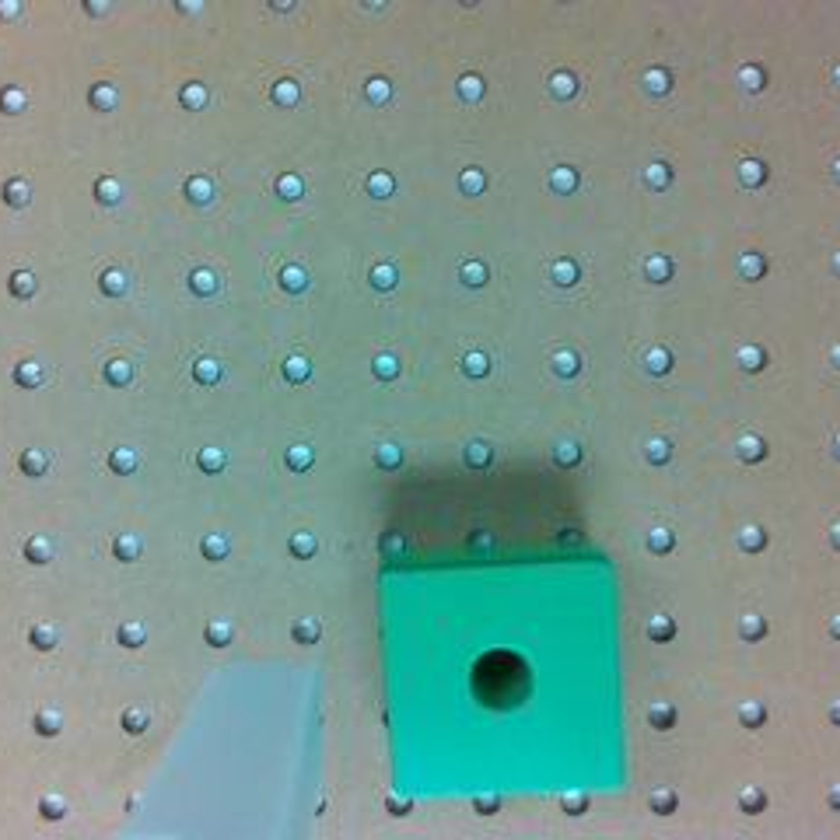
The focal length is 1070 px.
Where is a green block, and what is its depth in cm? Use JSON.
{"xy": [502, 666], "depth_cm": 29.3}
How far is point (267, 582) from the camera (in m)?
0.305
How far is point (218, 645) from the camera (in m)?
0.307
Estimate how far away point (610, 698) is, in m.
0.273
